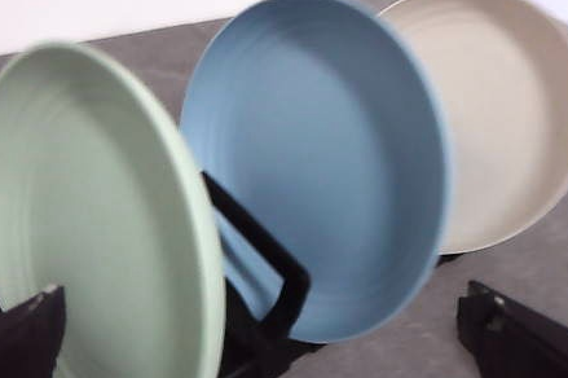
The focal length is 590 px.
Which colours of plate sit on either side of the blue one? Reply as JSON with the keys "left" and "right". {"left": "green", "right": "beige"}
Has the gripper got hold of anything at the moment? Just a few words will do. No, it's holding nothing
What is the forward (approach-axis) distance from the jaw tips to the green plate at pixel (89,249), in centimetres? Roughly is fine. 14
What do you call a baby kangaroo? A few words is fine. A joey
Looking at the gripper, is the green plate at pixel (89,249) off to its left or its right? left
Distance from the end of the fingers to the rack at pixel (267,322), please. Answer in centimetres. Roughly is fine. 23
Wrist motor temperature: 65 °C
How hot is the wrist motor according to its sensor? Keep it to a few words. 65 °C
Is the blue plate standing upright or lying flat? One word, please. Upright
